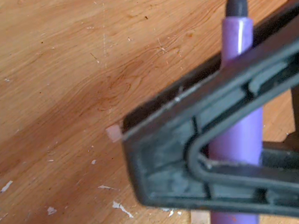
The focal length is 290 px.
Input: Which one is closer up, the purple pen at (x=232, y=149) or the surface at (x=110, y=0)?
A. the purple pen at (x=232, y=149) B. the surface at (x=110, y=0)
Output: A.
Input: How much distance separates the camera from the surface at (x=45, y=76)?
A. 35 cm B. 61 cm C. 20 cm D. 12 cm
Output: A.
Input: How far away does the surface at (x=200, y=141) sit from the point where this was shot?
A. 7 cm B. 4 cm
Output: A.
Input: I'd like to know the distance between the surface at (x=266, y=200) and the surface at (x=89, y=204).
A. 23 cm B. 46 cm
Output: A.
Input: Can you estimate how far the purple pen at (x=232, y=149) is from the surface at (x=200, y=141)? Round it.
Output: 1 cm.
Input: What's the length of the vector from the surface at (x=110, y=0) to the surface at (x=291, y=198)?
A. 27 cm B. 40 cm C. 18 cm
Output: B.
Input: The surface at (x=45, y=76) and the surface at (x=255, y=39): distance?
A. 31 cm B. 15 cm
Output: A.
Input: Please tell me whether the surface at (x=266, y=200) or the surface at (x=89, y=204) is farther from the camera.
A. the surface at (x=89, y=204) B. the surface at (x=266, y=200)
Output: A.
